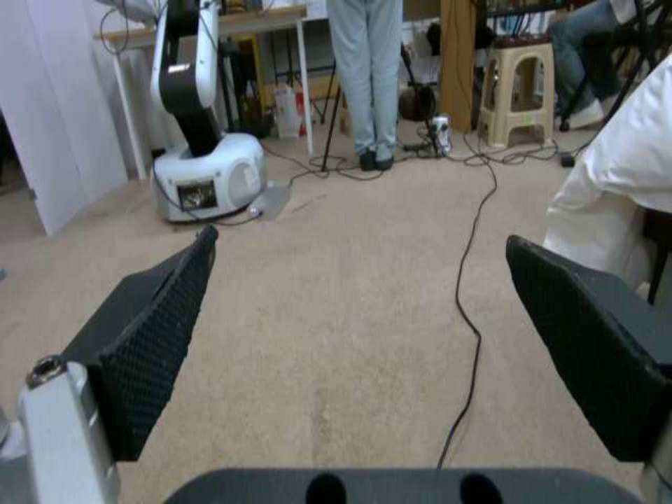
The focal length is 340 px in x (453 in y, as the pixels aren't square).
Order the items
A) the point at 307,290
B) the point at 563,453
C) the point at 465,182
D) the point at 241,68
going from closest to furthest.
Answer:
the point at 563,453
the point at 307,290
the point at 465,182
the point at 241,68

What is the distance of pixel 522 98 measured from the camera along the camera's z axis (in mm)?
2063

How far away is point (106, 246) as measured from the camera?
1500mm

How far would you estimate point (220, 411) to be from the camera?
74.3 cm

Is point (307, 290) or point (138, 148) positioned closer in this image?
point (307, 290)

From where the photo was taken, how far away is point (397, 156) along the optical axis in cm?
209.1

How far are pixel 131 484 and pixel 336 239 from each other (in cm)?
85.4

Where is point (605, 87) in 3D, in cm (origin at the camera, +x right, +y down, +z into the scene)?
(161.9, -76.9, 208.6)

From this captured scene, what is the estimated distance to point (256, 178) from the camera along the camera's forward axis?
1.631 meters

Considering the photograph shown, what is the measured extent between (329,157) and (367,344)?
4.891 feet

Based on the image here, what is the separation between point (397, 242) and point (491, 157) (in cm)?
95.5

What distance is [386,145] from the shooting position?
1.879 metres

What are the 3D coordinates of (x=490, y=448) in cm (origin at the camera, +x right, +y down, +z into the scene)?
(26.7, 25.7, 61.1)

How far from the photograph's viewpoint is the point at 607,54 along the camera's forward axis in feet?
6.564

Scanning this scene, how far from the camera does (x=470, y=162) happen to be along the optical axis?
1.868 metres

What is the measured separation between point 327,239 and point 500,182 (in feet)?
2.807

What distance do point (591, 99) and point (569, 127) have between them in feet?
0.512

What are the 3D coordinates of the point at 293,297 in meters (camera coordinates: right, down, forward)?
(-0.140, 0.097, 1.046)

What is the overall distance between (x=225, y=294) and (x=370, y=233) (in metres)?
0.556

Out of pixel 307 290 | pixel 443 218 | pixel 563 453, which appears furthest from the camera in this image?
pixel 443 218

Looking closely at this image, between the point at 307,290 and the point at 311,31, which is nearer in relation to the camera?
the point at 307,290

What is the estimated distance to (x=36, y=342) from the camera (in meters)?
1.010

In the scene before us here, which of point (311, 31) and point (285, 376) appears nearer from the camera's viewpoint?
point (285, 376)
